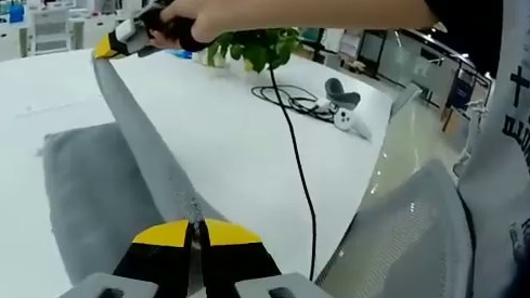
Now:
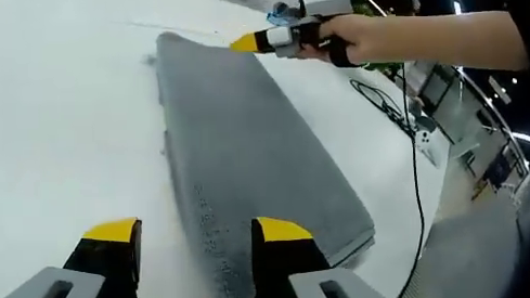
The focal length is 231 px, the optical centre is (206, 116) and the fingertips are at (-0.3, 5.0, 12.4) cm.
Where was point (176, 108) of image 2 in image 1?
[59, 204]
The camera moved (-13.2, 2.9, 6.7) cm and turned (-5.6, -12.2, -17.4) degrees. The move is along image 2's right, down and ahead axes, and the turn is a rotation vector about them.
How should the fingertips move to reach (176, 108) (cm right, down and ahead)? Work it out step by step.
Same point in image 1: (59, 204)
Lens distortion: too large to triangulate
Estimated depth ≈ 23.4 cm
Right of the camera = (x - centre x) · depth / focal length = (176 - 206) · 23.4 / 231 = -3.0 cm
Down from the camera = (y - centre y) · depth / focal length = (108 - 116) · 23.4 / 231 = -0.8 cm
Offset = (right, down, depth) - fingertips = (-3.0, -0.8, 23.4) - (-0.3, 5.0, 12.4) = (-2.7, -5.8, 11.0) cm
Between the fingers? no
